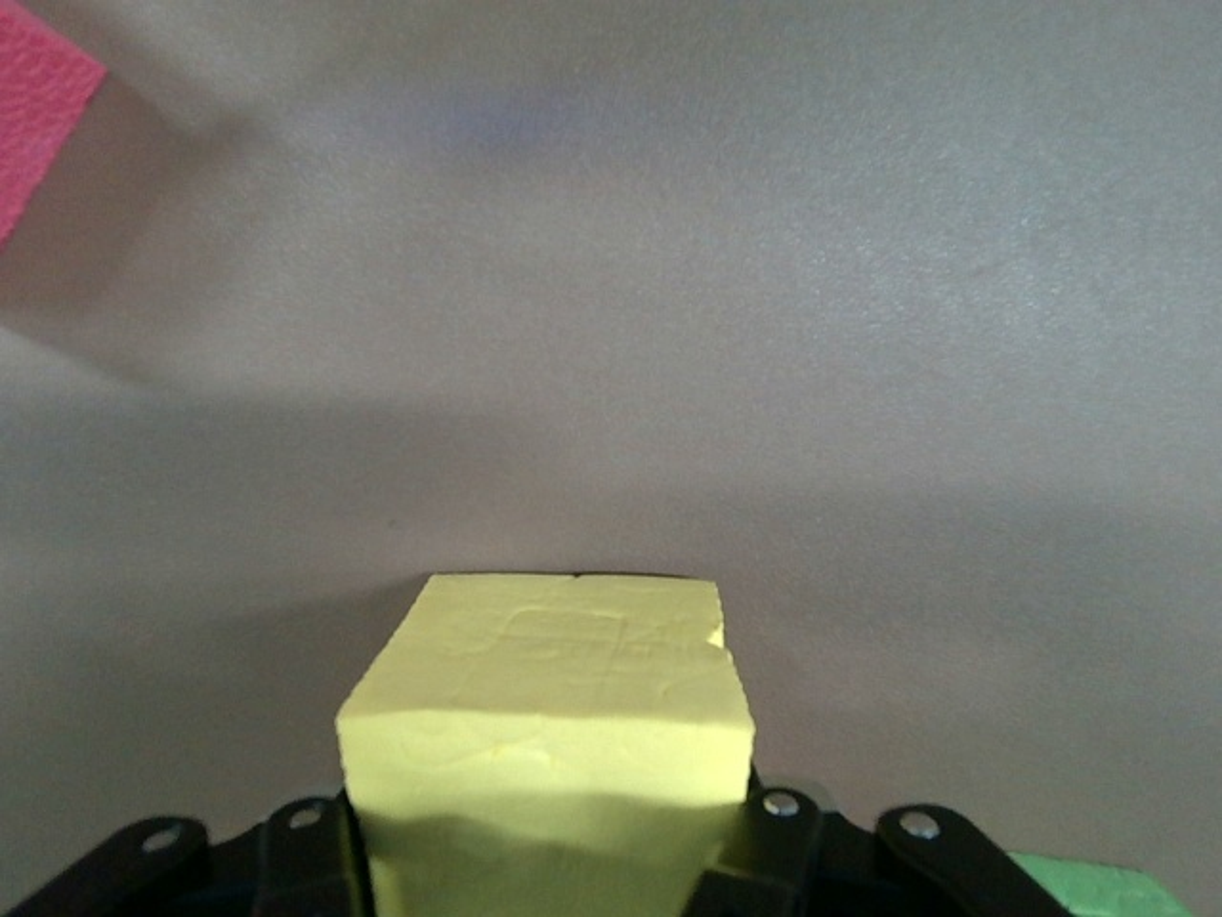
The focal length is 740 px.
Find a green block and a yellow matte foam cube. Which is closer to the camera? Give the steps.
Green block: at (1089, 889), depth ≈ 17.6 cm
Yellow matte foam cube: at (548, 730), depth ≈ 10.3 cm
Depths: 10.3 < 17.6
Answer: yellow matte foam cube
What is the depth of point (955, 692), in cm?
17.8
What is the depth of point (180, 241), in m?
0.158
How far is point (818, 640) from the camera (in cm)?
17.5
